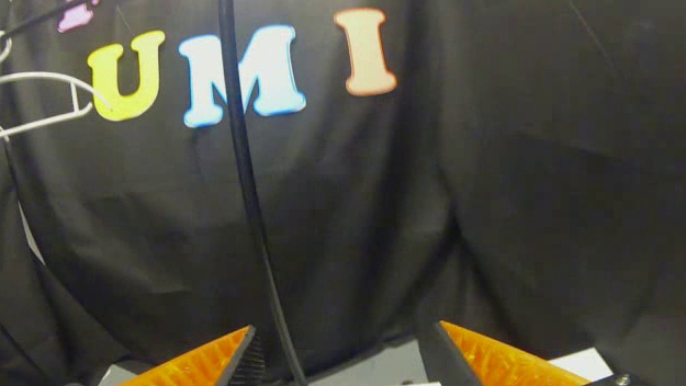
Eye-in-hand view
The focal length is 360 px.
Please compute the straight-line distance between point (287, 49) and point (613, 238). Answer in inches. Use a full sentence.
The real-world distance between point (287, 49) and point (613, 238) is approximately 38.5 in.
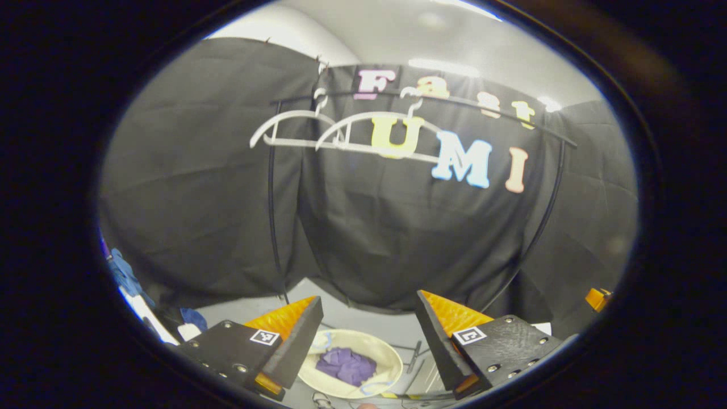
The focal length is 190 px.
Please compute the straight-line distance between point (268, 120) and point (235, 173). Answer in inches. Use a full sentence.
The real-world distance between point (268, 120) and point (235, 173) is approximately 17.9 in.
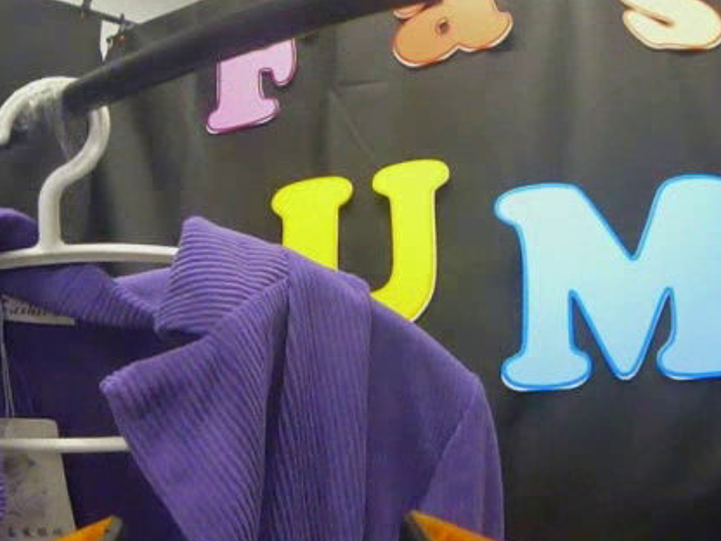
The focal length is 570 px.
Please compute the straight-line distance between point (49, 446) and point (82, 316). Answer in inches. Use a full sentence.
The real-world distance between point (49, 446) and point (82, 316) is approximately 2.8 in.
